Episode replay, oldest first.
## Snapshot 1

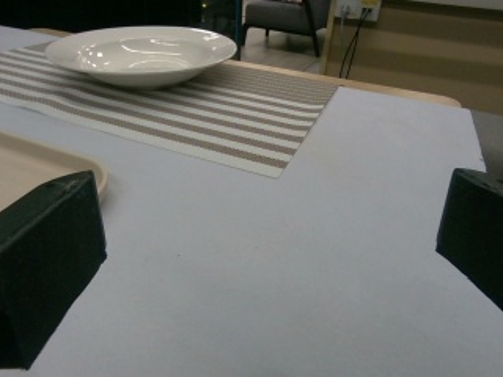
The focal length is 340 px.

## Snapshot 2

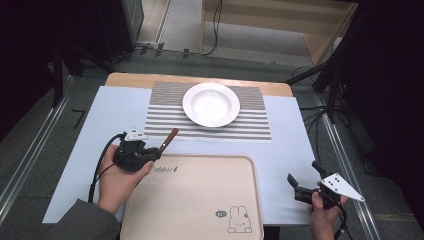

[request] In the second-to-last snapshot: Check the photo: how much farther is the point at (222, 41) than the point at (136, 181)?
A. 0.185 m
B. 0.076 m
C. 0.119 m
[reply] A
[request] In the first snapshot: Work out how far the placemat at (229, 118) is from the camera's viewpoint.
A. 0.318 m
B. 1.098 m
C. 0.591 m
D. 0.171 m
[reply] A
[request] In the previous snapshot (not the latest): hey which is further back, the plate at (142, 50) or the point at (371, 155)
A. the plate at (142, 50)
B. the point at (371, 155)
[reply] A
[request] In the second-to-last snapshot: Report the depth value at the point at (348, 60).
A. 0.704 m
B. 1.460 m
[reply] B
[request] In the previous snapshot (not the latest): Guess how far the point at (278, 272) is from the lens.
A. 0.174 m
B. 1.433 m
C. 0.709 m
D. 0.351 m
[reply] A
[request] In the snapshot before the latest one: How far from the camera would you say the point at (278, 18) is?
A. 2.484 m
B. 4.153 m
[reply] A
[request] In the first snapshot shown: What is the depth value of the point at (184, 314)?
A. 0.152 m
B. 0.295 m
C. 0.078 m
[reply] A
